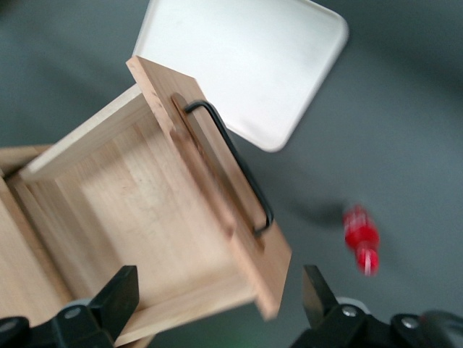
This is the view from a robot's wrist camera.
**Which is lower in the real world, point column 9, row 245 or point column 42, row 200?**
Point column 42, row 200.

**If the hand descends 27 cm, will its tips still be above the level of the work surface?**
Yep.

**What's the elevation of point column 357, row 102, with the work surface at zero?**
0.0 cm.

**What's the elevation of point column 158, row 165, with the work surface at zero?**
25.2 cm.

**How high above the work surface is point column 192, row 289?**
25.9 cm.

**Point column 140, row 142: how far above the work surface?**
25.3 cm.

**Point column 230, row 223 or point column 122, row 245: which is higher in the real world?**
Point column 230, row 223.

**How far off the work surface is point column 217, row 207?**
34.8 cm.

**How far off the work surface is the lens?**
56.2 cm.

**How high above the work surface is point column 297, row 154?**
0.0 cm.

